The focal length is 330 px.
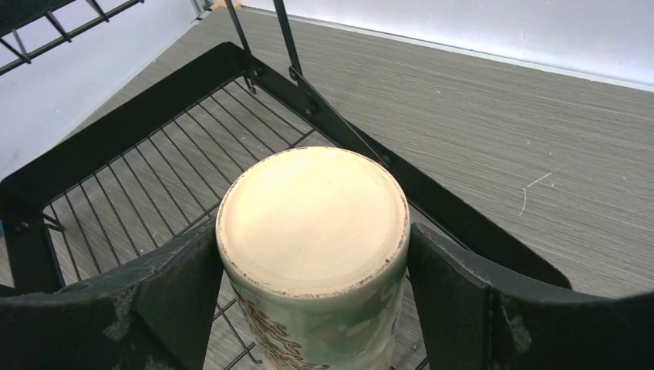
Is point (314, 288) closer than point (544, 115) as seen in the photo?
Yes

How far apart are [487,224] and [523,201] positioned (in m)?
0.098

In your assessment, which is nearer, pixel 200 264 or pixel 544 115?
pixel 200 264

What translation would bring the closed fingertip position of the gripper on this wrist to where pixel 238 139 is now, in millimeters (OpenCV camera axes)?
(-89, -73, 215)

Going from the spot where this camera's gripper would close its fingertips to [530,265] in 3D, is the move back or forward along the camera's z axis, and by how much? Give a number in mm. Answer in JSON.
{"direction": "forward", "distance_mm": 57}

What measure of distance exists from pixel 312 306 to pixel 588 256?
0.849 feet

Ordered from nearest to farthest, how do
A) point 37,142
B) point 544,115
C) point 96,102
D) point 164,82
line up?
point 544,115 < point 164,82 < point 37,142 < point 96,102

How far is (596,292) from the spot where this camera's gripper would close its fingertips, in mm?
231

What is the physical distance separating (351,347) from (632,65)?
0.427m

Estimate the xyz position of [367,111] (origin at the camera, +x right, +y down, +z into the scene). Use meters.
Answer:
(0.051, -0.089, 0.381)

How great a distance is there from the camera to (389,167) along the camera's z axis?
0.276 m

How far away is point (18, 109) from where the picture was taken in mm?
471

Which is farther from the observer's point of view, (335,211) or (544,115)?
(544,115)

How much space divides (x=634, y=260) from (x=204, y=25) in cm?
62.5

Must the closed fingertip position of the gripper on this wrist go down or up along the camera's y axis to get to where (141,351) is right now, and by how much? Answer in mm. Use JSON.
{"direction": "down", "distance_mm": 20}

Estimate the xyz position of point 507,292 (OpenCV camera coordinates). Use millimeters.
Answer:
(40, 22, 71)

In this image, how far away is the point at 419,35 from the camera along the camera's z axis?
0.449 metres

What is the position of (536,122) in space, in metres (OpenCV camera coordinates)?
(0.214, -0.066, 0.331)

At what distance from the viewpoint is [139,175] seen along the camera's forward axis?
0.363 metres

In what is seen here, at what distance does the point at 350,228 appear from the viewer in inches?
4.63

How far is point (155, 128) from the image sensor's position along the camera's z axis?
1.285ft

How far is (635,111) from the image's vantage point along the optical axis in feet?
1.038

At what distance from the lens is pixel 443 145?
33.6cm

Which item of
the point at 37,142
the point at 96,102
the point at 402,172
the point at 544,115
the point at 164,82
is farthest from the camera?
the point at 96,102

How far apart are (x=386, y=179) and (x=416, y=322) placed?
168 millimetres

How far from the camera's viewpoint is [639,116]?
31.3cm

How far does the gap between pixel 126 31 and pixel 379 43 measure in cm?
42.1
